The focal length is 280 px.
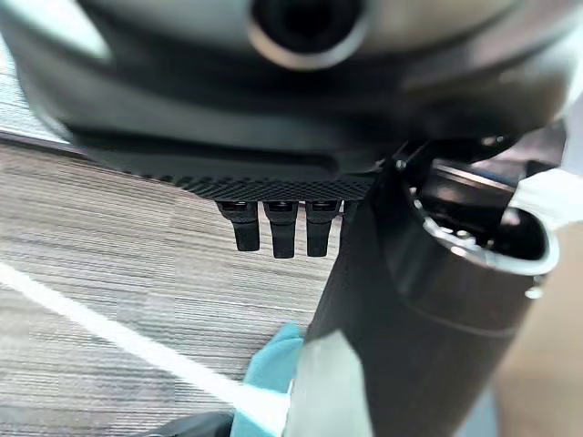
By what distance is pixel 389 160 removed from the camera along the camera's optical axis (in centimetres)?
6.7

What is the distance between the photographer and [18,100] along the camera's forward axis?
1.671ft

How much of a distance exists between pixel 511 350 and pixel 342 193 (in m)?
0.278

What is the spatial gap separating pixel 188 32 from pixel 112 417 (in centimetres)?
57.7

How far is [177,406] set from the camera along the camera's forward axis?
1.493ft

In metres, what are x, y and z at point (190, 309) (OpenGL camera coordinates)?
(-0.210, -0.148, -0.509)

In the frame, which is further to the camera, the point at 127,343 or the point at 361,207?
the point at 127,343

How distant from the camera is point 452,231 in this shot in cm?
6.1

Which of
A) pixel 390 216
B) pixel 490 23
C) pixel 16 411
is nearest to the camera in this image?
pixel 490 23

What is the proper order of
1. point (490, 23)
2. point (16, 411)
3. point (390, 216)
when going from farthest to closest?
1. point (16, 411)
2. point (390, 216)
3. point (490, 23)

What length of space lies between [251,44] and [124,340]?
1.834 ft

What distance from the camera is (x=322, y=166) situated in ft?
0.209

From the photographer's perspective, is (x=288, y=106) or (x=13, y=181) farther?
(x=13, y=181)

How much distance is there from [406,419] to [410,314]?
29mm

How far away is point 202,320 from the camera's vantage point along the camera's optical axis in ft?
1.670

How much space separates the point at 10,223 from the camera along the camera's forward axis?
0.464 metres

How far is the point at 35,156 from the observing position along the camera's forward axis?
50.6cm

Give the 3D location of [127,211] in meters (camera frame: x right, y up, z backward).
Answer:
(-0.337, 0.033, -0.527)

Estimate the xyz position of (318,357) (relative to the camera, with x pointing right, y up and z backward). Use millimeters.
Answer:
(4, -38, -82)

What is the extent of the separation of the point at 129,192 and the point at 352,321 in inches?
23.30

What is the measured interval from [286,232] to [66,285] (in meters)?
0.505

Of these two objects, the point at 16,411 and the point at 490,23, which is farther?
the point at 16,411

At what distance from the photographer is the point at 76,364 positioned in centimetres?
43.4
